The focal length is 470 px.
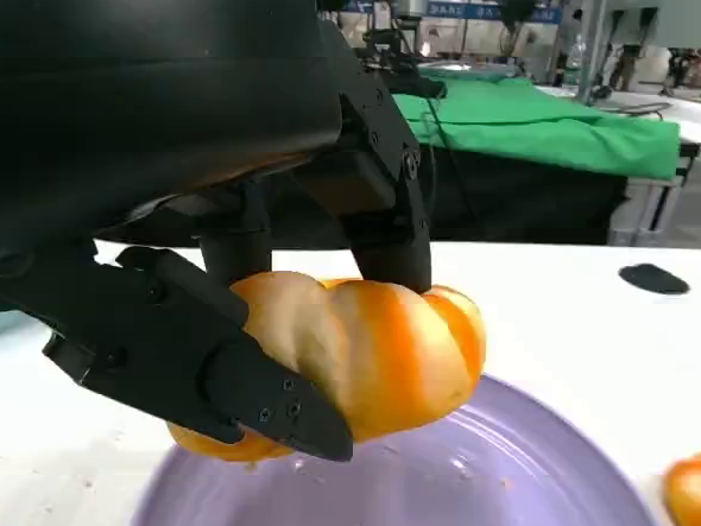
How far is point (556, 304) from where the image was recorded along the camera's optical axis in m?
0.375

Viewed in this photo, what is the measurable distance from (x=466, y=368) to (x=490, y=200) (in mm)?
552

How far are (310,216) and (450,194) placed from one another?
199 millimetres

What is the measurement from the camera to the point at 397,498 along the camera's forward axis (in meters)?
0.202

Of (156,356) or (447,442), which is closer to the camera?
(156,356)

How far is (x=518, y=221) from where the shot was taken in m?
0.665

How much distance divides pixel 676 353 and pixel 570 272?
0.128 metres

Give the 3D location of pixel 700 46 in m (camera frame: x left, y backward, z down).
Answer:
(-0.644, -0.856, -0.400)

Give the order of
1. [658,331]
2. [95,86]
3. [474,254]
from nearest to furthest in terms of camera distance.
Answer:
[95,86] → [658,331] → [474,254]

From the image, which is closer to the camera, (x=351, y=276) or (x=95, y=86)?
(x=95, y=86)

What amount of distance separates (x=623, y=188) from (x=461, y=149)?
0.768 ft

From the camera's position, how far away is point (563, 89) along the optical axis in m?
1.348

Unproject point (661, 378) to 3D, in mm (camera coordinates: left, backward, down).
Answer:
(-196, -292, 73)

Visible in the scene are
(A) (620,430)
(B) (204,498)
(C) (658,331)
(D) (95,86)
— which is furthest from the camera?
(C) (658,331)

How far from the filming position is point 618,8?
1047mm

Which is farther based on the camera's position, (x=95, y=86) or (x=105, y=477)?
(x=105, y=477)

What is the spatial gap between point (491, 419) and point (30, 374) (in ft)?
0.854

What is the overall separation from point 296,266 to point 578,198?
1.455 ft

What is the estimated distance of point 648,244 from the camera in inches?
26.56

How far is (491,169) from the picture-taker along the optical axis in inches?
25.02

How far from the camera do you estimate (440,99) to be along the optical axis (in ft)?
2.667

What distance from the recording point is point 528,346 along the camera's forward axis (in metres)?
0.319

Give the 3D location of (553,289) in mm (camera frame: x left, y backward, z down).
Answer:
(-173, -400, 22)
